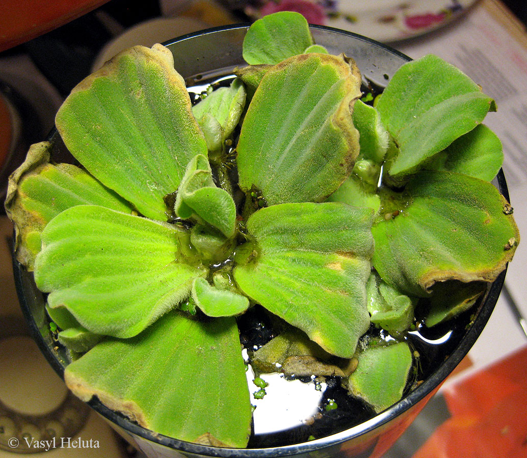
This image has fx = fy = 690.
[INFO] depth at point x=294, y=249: 6.3 inches
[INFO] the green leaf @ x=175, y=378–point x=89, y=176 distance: 2.2 inches
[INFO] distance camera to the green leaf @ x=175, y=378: 6.1 inches
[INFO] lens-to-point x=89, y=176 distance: 6.8 inches
